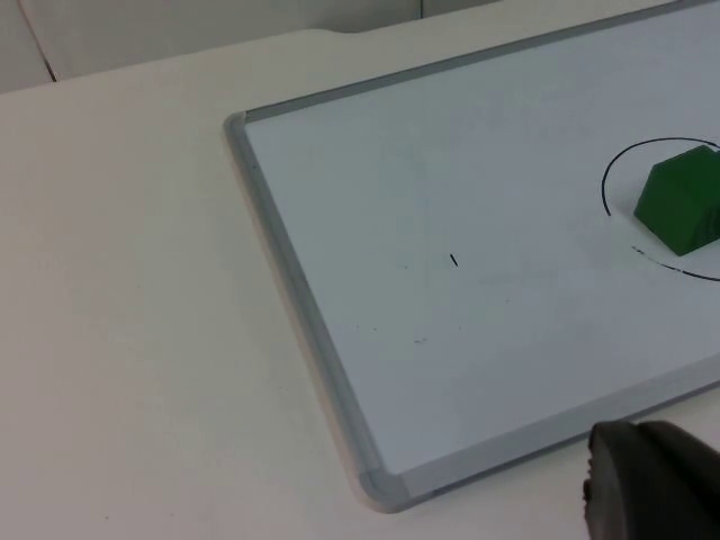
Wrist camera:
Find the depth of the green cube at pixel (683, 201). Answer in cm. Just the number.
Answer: 47.7
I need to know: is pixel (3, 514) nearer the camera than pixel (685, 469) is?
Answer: No.
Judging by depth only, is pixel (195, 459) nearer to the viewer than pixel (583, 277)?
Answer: Yes.
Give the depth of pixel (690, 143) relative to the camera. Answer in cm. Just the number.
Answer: 58.0
